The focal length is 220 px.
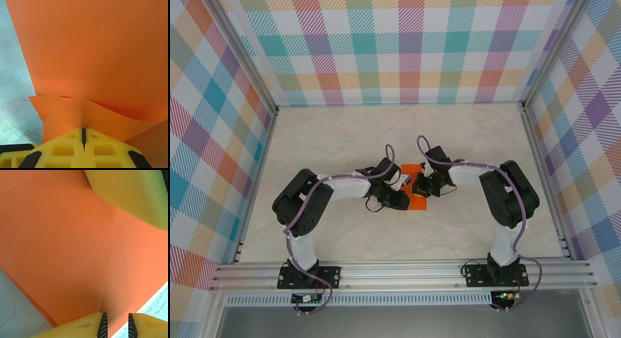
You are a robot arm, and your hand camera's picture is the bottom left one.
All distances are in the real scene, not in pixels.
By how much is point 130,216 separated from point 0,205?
0.05 meters

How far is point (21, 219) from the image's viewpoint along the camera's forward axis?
0.07 m

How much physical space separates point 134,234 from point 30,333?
0.184ft

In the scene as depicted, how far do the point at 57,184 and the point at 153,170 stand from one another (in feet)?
0.13

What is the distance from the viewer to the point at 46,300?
0.271 ft

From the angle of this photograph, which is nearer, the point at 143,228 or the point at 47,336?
the point at 47,336

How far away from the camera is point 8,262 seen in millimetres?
74

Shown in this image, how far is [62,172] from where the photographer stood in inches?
2.94

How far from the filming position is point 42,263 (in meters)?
0.08

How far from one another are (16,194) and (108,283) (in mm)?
50

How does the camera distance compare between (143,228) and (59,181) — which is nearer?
(59,181)

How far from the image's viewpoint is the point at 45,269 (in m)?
0.08

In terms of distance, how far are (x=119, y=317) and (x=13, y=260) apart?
5.4cm

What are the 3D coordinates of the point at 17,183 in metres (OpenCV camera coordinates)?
(-0.020, -0.022, 0.070)

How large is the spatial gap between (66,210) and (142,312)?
2.50 inches

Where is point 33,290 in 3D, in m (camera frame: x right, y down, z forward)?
(-0.017, 0.013, 0.080)

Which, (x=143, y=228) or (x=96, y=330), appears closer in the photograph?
(x=96, y=330)

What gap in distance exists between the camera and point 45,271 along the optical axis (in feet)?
0.26

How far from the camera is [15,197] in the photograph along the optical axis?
70mm

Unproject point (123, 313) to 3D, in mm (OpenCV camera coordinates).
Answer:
(19, 28, 101)

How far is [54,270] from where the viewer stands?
81 mm
